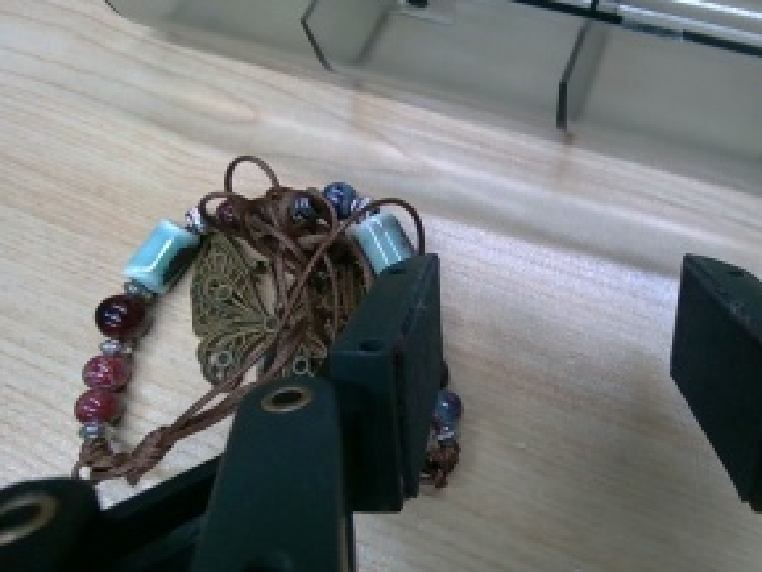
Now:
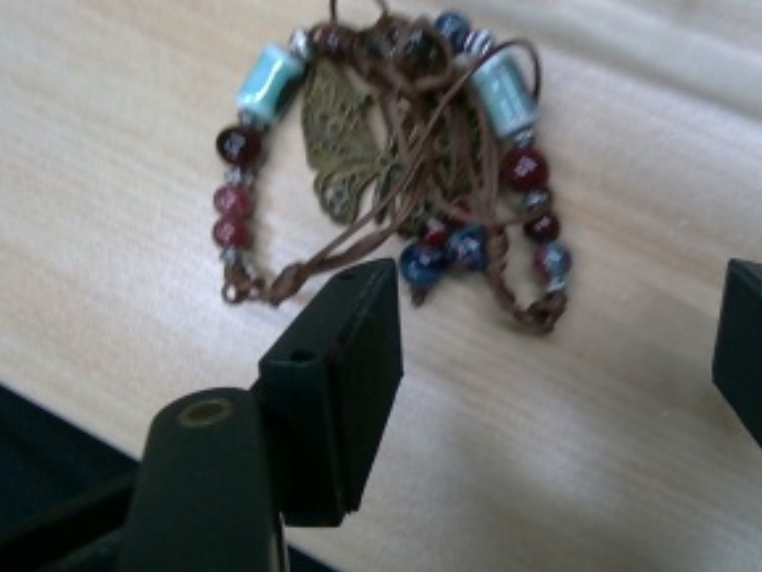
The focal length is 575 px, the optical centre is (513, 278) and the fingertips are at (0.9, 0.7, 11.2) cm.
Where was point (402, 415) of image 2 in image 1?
out of view
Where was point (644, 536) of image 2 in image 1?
out of view
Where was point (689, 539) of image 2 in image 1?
out of view
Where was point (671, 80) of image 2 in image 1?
[546, 234]
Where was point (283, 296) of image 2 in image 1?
[142, 468]
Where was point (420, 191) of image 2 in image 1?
[304, 342]
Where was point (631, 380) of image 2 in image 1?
[537, 537]
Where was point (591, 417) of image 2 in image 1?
out of view
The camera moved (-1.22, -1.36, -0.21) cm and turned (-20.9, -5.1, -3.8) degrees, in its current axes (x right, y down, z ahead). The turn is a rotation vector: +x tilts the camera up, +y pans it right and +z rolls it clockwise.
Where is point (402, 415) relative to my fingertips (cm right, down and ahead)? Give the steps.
Match in image 1: out of view, so can't triangulate
Depth by eye ~ 12.8 cm
Right of the camera = (x - centre x) * depth / focal length = (402 - 513) * 12.8 / 575 = -2.5 cm
Down from the camera = (y - centre y) * depth / focal length = (415 - 278) * 12.8 / 575 = 3.0 cm
From the fingertips = (right, down, depth) - fingertips = (-2.5, 3.0, 12.8) - (0.9, 0.7, 11.2) = (-3.4, 2.3, 1.6) cm
Between the fingers? no
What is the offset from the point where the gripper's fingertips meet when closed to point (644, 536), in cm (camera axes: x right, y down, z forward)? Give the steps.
Match in image 1: out of view, so can't triangulate
Depth by eye ~ 12.2 cm
Right of the camera = (x - centre x) * depth / focal length = (644 - 513) * 12.2 / 575 = 2.8 cm
Down from the camera = (y - centre y) * depth / focal length = (536 - 278) * 12.2 / 575 = 5.5 cm
From the fingertips = (right, down, depth) - fingertips = (2.8, 5.5, 12.2) - (0.9, 0.7, 11.2) = (1.9, 4.8, 1.0) cm
Between the fingers? no
